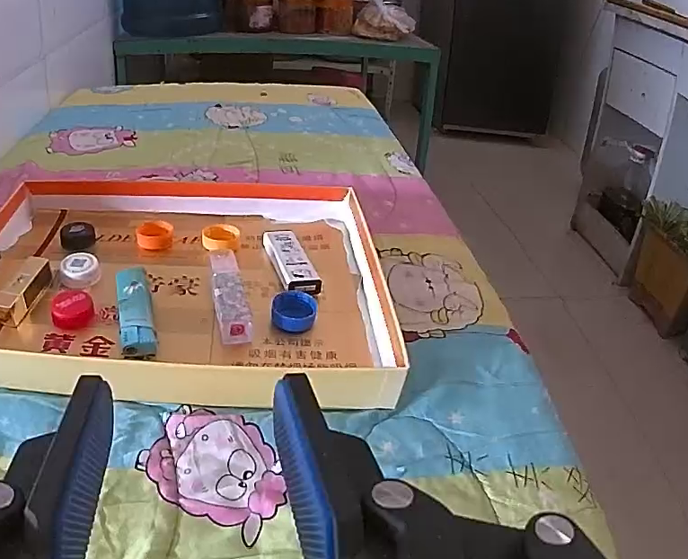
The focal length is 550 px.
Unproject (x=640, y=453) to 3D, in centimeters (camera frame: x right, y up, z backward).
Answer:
(63.9, -35.4, -99.1)

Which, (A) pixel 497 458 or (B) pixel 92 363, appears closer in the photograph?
(B) pixel 92 363

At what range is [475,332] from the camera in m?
0.392

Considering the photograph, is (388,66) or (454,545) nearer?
(454,545)

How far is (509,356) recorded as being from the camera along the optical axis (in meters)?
0.373

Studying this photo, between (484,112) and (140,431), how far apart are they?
2.364 meters

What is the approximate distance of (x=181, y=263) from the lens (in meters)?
0.408

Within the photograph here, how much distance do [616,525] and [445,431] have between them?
2.596ft

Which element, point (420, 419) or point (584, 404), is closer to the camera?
point (420, 419)

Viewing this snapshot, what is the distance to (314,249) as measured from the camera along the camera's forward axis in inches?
17.73

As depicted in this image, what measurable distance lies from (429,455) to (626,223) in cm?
150.9

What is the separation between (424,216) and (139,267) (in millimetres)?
281

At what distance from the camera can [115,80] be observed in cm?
117.3

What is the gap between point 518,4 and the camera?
2098 millimetres

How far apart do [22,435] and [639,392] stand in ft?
4.135

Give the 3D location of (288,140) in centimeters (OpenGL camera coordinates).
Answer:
(-6.5, 17.1, -66.5)

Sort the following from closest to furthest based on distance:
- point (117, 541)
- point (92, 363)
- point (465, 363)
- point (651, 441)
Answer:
point (117, 541) < point (92, 363) < point (465, 363) < point (651, 441)

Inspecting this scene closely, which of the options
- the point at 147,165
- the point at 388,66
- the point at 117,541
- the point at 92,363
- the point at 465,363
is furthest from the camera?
the point at 388,66

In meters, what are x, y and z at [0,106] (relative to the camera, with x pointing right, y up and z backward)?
(-0.415, 0.216, -0.560)

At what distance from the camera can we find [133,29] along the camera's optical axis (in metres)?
1.186

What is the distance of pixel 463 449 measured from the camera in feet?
0.992

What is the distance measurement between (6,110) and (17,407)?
1.607 ft

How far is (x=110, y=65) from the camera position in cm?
112.2
